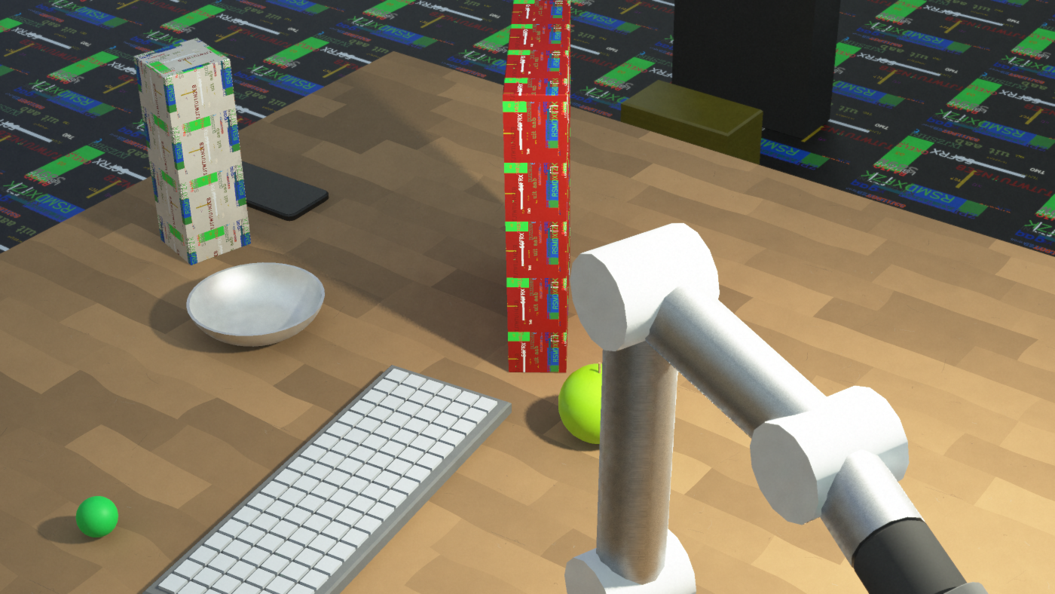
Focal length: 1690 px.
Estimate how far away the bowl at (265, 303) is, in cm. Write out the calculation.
Physical size ≈ 13.2 cm
Opposite edges: (187, 310), (323, 299)
Size in pixels = sqrt((323 - 187)^2 + (310 - 299)^2) = 136 px
Depth = focal length * physical size / size in pixels = 1690 * 13.2 / 136 = 164.0 cm
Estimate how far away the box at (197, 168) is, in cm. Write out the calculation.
Physical size ≈ 22.6 cm
Opposite edges: (179, 43), (211, 257)
Size in pixels = sqrt((211 - 179)^2 + (257 - 43)^2) = 216 px
Depth = focal length * physical size / size in pixels = 1690 * 22.6 / 216 = 176.8 cm
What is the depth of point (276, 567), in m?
1.34
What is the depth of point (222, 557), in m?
1.35
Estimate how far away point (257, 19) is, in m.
4.35
